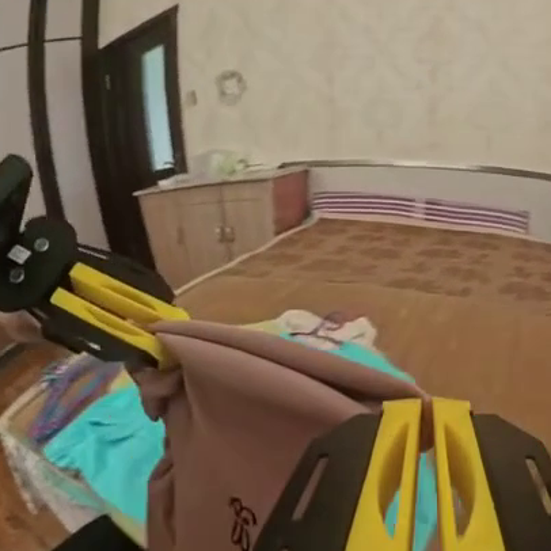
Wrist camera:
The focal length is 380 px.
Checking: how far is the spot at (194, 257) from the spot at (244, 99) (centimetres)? It comes to 108.5 centimetres.
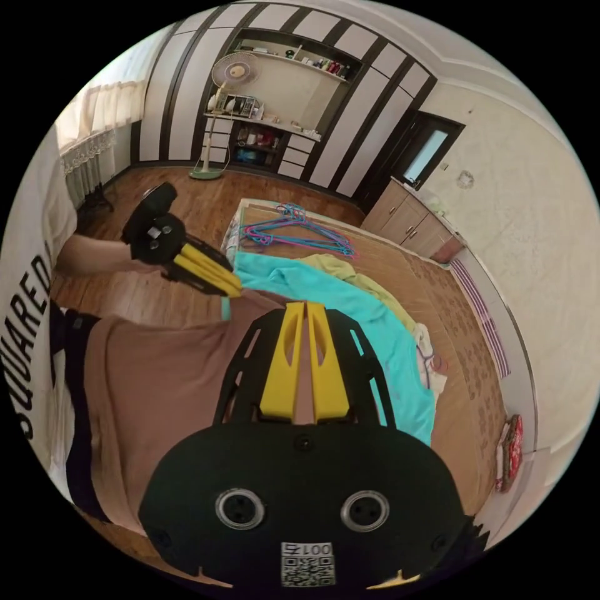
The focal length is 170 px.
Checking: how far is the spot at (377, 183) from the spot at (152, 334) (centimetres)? It comes to 344.0 centimetres.
